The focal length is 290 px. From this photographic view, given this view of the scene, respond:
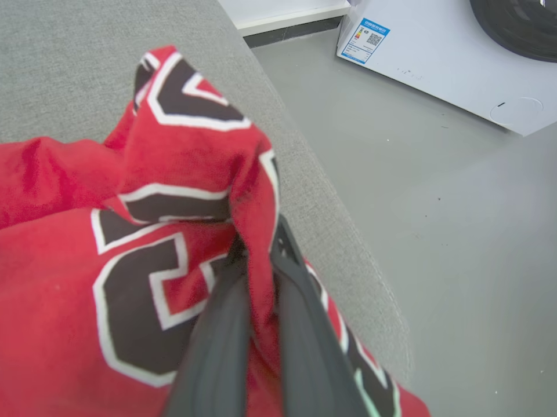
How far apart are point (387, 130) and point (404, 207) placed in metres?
0.201

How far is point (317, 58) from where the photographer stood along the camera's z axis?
2.401 ft

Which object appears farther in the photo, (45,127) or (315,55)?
(315,55)

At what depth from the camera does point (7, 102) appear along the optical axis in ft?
0.517

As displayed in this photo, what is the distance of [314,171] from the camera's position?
0.210 metres

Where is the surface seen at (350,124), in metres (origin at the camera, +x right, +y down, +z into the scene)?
(0.172, -0.203, 0.687)

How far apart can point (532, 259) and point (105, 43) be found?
3.054 ft

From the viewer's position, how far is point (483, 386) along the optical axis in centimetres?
55.3

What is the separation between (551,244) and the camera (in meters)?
0.736

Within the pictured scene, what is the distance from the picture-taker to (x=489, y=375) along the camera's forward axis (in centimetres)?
56.2

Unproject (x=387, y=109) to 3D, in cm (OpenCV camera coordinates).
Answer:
(27.7, -25.5, 73.5)

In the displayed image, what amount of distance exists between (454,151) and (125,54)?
0.794 meters

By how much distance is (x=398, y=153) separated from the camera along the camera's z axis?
0.702m

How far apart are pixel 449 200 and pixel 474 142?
0.722 ft

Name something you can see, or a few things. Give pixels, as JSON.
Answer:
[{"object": "grey floor", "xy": [501, 244]}, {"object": "garment", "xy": [65, 278]}]

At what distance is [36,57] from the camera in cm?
17.3

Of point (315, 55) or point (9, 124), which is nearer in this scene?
point (9, 124)

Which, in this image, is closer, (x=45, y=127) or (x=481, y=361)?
(x=45, y=127)
